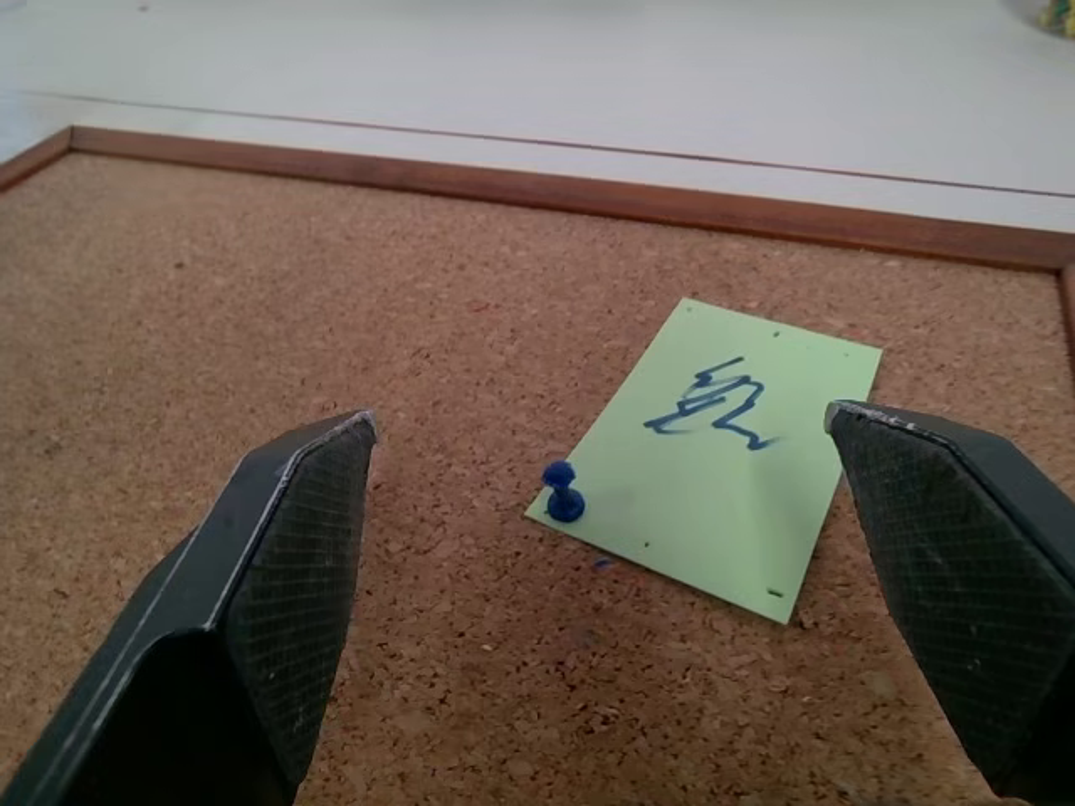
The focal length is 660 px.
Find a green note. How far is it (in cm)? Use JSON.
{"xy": [706, 450], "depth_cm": 14.0}
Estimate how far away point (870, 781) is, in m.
0.095
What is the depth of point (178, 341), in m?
0.184
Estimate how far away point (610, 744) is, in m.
0.102
